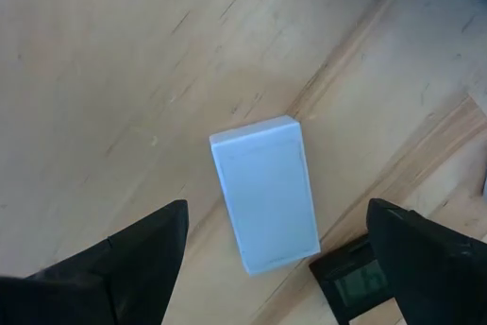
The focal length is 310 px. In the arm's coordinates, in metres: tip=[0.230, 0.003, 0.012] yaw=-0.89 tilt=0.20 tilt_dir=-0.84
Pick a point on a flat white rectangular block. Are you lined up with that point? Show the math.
Flat white rectangular block: pixel (264, 204)
Going straight down, the gripper lands at: (272, 198)
Gap right in the picture ≈ -0.003 m
Gap up in the picture ≈ -0.002 m
Picture right, in the arm's axes = (cos(yaw), sin(yaw)) = (cos(-0.89), sin(-0.89)) = (0.629, -0.777)
Picture up, in the arm's axes = (-sin(yaw), cos(yaw)) = (0.777, 0.629)
Move = gap right × picture right + gap up × picture up = -0.003 × (0.629, -0.777) + (-0.002) × (0.777, 0.629) = (-0.003, 0.001) m
Goal = tip + move = (0.230, 0.003) + (-0.003, 0.001) = (0.227, 0.004) m
Distance to move = √((-0.003)² + 0.001²) = 0.003 m
Lined up (within 0.02 m)? 0.003 < 0.02, so yes
